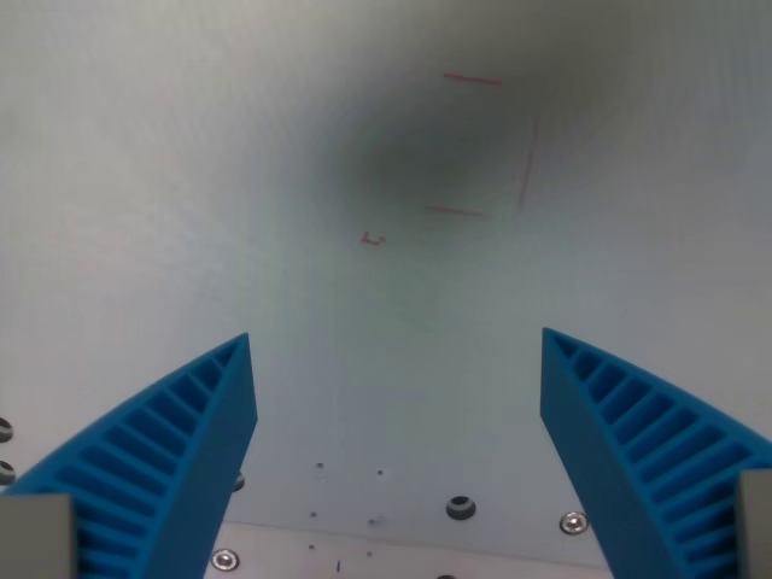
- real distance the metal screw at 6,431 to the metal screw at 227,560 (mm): 154
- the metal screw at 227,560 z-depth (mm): 469
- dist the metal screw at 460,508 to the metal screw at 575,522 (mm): 72
